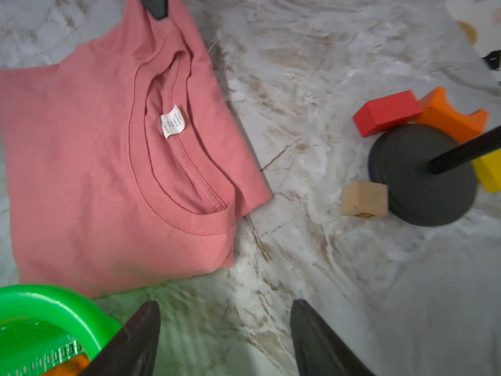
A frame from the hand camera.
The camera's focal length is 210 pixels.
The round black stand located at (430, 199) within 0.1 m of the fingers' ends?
No.

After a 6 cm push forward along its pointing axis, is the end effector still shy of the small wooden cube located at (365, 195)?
Yes.

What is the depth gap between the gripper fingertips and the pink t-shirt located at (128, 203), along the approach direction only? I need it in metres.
Approximately 0.132 m.

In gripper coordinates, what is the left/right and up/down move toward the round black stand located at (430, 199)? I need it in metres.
It's 0.212 m right and 0.020 m down in the gripper's frame.

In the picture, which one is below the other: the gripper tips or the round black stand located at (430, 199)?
In the picture, the gripper tips are below the round black stand located at (430, 199).

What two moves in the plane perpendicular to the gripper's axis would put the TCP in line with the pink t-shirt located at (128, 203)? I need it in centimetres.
To line the gripper up with the pink t-shirt located at (128, 203) in its own frame, it should move 10.6 cm left and 2.5 cm down.

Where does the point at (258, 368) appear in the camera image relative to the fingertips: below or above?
In the camera image, the point at (258, 368) is below the fingertips.

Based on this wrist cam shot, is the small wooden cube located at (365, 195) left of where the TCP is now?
No.

